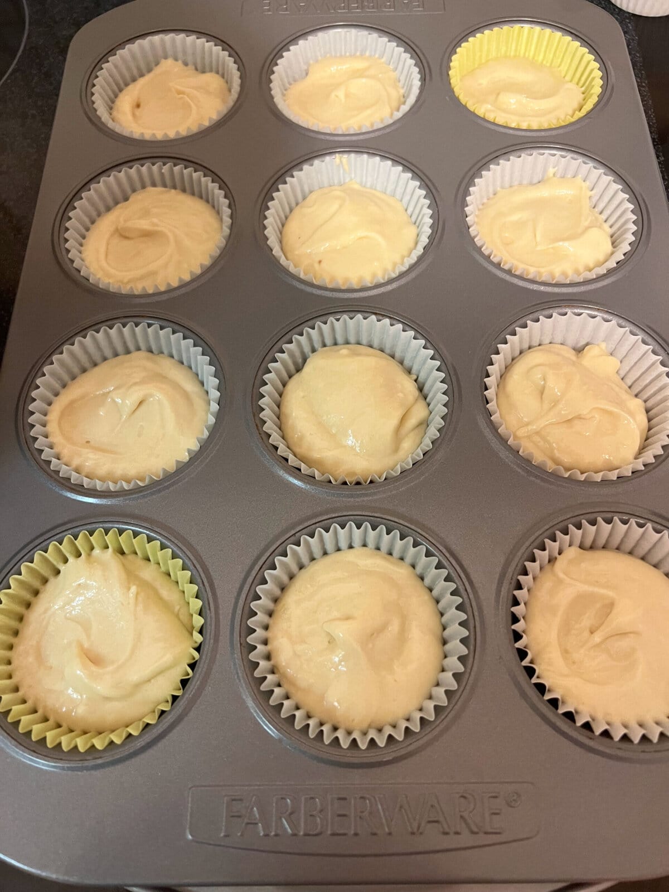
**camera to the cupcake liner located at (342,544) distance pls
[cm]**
28.1 centimetres

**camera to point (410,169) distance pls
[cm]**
34.1 centimetres

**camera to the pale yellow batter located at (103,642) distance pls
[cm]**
26.5 centimetres

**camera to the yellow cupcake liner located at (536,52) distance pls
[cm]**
39.1 centimetres

